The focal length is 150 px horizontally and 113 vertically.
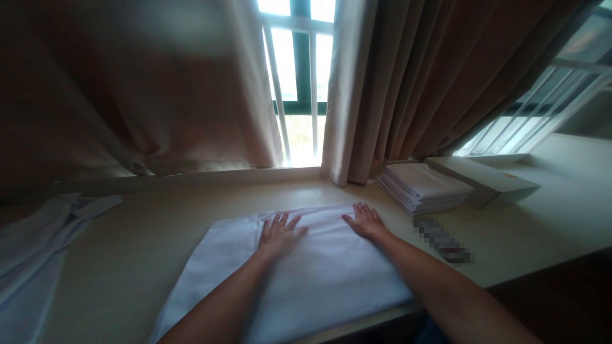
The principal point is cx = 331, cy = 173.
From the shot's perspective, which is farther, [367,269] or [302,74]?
[302,74]

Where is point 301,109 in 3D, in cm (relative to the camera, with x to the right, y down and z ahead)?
(-12.7, -35.5, 63.7)

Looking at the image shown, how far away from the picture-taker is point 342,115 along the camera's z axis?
1.684 feet

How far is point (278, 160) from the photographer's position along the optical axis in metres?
0.702

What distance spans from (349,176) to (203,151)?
0.603m

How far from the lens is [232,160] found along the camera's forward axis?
65.3 cm

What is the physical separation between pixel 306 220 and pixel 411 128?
2.354 ft

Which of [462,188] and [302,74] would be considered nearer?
[462,188]

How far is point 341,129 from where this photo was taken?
540mm

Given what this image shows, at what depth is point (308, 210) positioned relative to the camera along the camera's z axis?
1.772ft

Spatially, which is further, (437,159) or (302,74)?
(437,159)

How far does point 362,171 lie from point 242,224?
0.498 m

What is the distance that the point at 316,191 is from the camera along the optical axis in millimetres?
799

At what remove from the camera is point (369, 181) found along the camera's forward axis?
0.721 meters

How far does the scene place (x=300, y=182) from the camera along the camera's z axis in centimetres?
77.8

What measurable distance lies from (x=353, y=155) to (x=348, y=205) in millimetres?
255

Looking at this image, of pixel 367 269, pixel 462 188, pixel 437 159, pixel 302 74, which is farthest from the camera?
pixel 437 159

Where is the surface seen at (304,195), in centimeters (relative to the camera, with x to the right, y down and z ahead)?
(-14.4, 16.0, 81.7)

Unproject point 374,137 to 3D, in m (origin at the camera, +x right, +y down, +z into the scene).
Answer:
(0.160, -0.176, 0.559)

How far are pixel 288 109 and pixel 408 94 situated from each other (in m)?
0.468

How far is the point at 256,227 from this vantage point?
46.1 cm

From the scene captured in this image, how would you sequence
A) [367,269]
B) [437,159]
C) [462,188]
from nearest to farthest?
1. [367,269]
2. [462,188]
3. [437,159]

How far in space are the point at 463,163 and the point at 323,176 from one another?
2.312 feet
